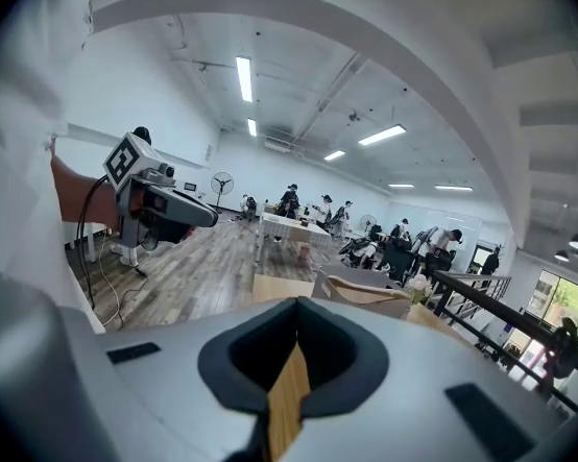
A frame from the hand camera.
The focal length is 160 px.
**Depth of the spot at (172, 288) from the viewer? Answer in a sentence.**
The estimated depth of the spot at (172, 288) from the camera is 4.8 ft.

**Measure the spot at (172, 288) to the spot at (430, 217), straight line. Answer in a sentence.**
The distance of the spot at (172, 288) from the spot at (430, 217) is about 22.2 ft.

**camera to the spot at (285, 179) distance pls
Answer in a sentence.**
Measured from the camera, the spot at (285, 179) is 17.9 ft away.

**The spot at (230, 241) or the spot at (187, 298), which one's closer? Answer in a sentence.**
Comparing the spot at (187, 298) and the spot at (230, 241), the smaller distance from the camera belongs to the spot at (187, 298).

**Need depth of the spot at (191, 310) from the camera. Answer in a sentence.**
The distance between the lens and the spot at (191, 310) is 4.3 ft.

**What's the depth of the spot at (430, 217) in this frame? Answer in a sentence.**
In this image, the depth of the spot at (430, 217) is roughly 13.9 ft.

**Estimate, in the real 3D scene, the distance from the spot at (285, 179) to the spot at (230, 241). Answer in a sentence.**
Going straight from the spot at (285, 179) to the spot at (230, 241) covers 10.6 ft.

